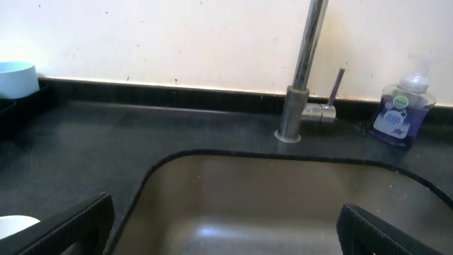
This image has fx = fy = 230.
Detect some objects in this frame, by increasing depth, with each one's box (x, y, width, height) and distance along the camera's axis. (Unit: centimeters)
black tray: [0, 85, 53, 54]; 37.9 cm
silver faucet: [275, 0, 70, 142]; 38.9 cm
light blue cup: [0, 62, 39, 37]; 39.8 cm
metal sink basin: [114, 155, 339, 100]; 40.3 cm
purple soap dispenser bottle: [369, 55, 67, 92]; 41.9 cm

